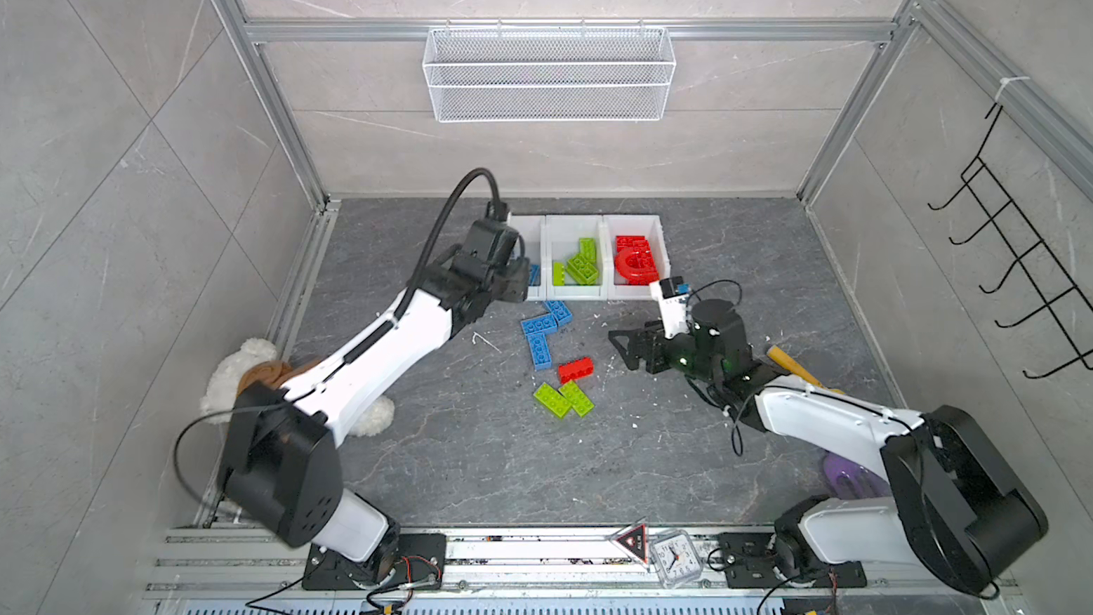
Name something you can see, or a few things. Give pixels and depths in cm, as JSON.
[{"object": "blue lego brick", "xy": [562, 313], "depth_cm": 100.6}, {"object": "red triangle sign", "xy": [638, 536], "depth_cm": 76.9}, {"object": "white wire mesh basket", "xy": [628, 81], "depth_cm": 89.9}]
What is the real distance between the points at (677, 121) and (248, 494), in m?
0.99
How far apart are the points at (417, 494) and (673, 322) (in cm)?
49.0
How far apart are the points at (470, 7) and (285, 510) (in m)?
0.81
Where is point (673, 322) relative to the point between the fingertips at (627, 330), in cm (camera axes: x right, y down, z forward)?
5.7, -2.8, -8.9
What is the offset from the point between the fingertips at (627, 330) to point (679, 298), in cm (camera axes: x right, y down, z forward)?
6.4, -6.7, -9.7
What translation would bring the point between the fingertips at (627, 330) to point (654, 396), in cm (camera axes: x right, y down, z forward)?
5.4, 12.3, 3.1
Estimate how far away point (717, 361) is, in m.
0.68
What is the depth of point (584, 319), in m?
1.02
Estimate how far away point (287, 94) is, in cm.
105.9
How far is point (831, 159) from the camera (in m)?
1.16
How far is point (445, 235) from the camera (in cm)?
115.9
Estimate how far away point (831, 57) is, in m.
1.00
